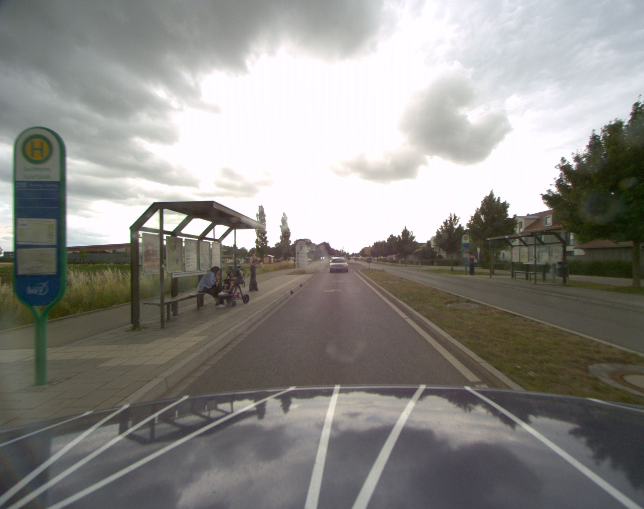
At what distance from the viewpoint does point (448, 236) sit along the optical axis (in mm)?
26164

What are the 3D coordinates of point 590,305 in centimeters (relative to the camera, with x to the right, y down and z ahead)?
(852, 164, 743)

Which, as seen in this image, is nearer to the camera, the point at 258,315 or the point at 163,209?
the point at 163,209

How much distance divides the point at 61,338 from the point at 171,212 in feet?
11.7

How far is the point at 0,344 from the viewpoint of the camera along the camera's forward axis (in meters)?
5.45

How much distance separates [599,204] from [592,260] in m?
14.9

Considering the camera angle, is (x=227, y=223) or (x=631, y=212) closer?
(x=227, y=223)

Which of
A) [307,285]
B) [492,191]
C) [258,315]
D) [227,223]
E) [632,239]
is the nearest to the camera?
[227,223]

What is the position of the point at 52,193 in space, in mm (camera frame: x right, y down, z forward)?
(-2952, -663, 2992)

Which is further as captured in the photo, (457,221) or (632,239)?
(457,221)

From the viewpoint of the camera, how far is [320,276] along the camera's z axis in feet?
68.6

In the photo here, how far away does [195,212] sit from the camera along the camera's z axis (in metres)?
5.15

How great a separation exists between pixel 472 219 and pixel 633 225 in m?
12.3

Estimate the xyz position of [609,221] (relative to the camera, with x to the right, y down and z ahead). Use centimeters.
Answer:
(995, -114, 811)

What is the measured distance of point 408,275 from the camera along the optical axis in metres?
19.8

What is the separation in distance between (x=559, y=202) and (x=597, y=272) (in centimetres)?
1163

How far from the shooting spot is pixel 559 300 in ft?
28.0

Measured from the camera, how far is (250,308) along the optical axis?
25.5 ft

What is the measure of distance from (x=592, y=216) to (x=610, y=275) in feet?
37.7

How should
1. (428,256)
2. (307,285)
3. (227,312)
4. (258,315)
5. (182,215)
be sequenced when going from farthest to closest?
(428,256) → (307,285) → (227,312) → (258,315) → (182,215)

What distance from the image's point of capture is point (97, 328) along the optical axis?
6.36 m

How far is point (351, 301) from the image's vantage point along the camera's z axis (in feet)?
29.6

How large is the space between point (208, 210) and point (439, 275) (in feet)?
61.8
